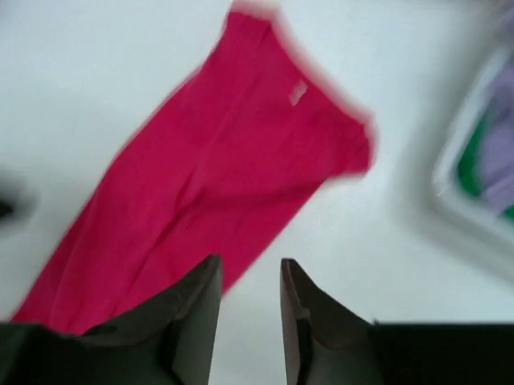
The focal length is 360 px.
Find a crimson t-shirt and give the pixel.
(219, 175)

What's the distance between the gripper's fingertips and the white basket in inches?
About 12.4 in

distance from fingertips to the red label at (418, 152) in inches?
I'd need a view that shows the red label, and this one doesn't.

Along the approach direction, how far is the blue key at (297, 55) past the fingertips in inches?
This image doesn't seem to have a blue key in it.

small white label visible? Write 1 for yes and 0 for no.
1

